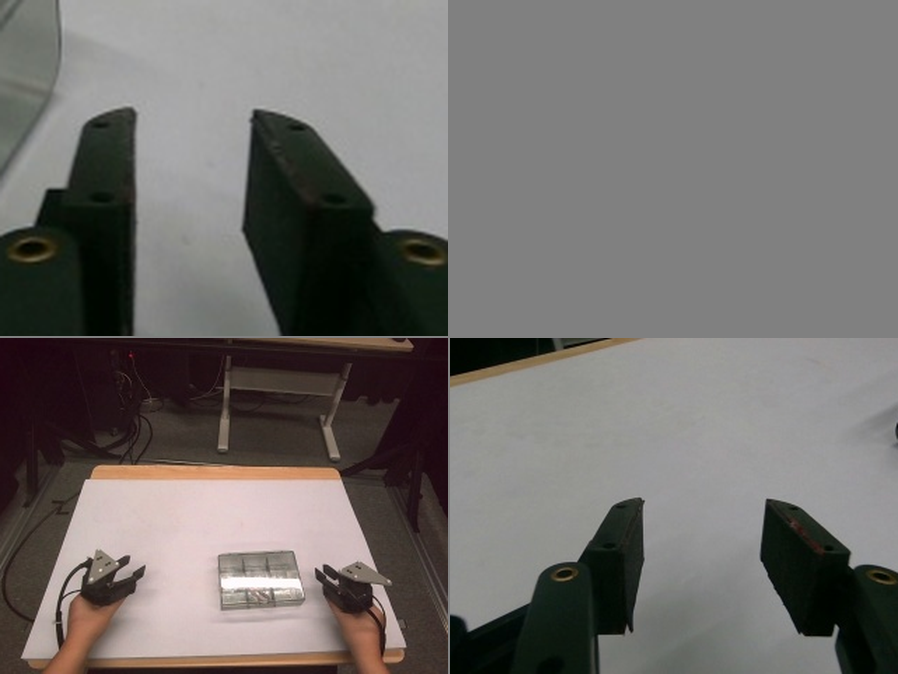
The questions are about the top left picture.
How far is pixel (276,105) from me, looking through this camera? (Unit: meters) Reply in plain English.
Pixel (276,105) sits 0.182 meters from the camera.
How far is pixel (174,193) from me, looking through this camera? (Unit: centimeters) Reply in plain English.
In this image, the depth of pixel (174,193) is roughly 15.6 centimeters.
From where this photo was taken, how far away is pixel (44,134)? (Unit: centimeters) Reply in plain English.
Pixel (44,134) has a depth from the camera of 16.0 centimeters.
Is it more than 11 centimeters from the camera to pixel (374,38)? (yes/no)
yes
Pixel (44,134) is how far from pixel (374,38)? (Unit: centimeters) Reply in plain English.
From pixel (374,38) to pixel (44,134) it is 12.0 centimeters.
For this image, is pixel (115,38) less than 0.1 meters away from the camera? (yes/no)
no
